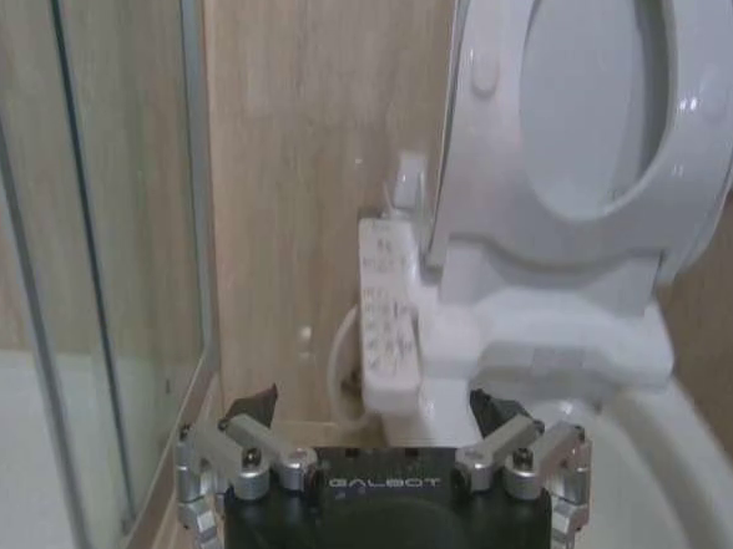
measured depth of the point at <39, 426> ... 0.81 m
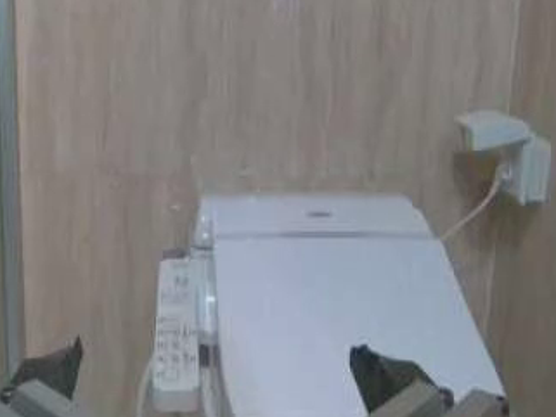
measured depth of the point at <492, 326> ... 1.38 m
